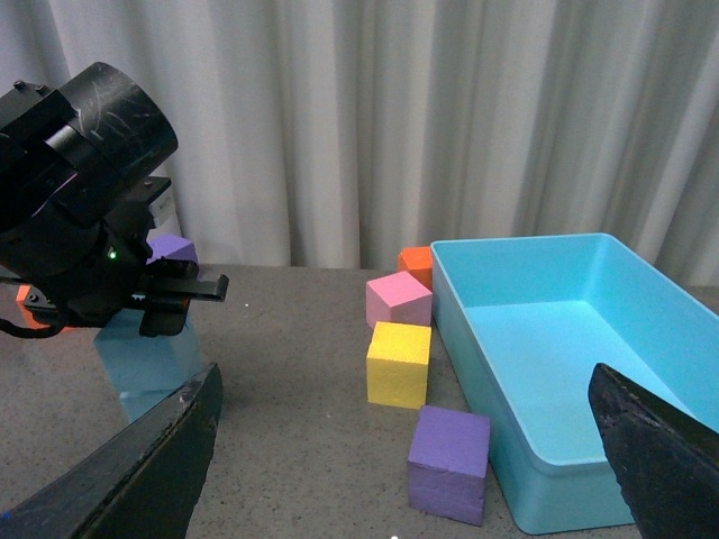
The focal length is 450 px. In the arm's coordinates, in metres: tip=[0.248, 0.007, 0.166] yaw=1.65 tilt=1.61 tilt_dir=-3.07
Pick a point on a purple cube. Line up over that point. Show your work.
Purple cube: at (449, 463)
Going straight down, the gripper lands: below the picture
Offset right in the picture ≈ 0.052 m
Offset up in the picture ≈ 0.146 m
Picture right, in the arm's axes = (cos(yaw), sin(yaw)) = (cos(1.65), sin(1.65)) = (-0.079, 0.997)
Picture up, in the arm's axes = (-sin(yaw), cos(yaw)) = (-0.997, -0.079)
Move = offset right * picture right + offset up * picture up = 0.052 * (-0.079, 0.997) + 0.146 * (-0.997, -0.079) = (-0.150, 0.040) m
Goal = tip + move = (0.248, 0.007) + (-0.150, 0.040) = (0.098, 0.047) m
Distance to move = sqrt((-0.150)^2 + 0.040^2) = 0.155 m
Lined up to begin with (within 0.02 m)? 0.155 >= 0.02, so no
